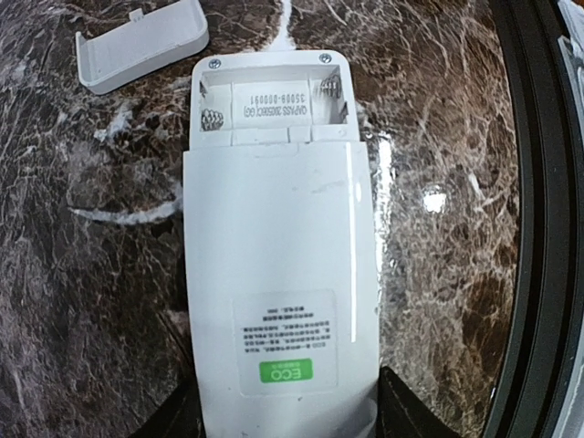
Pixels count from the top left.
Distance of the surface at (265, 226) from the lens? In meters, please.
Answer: 0.08
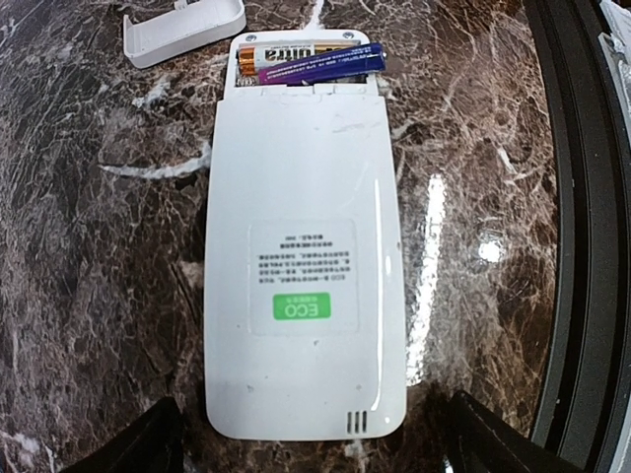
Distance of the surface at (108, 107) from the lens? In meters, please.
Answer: 0.12
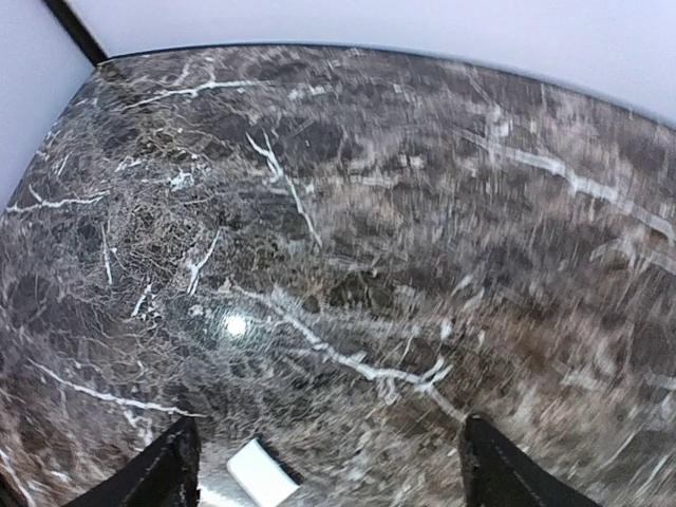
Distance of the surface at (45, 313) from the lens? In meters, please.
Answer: 0.36
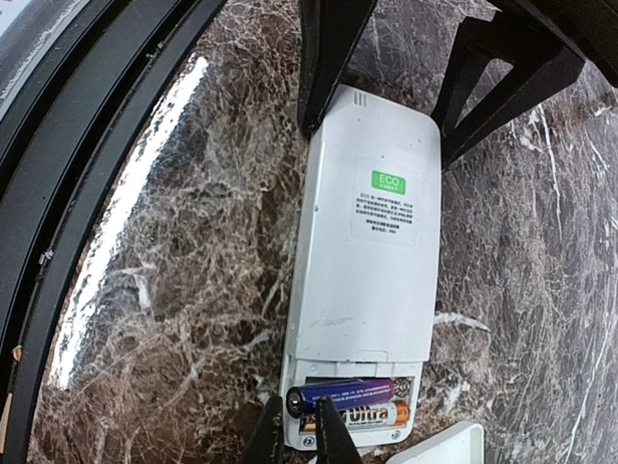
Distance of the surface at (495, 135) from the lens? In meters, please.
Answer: 0.18
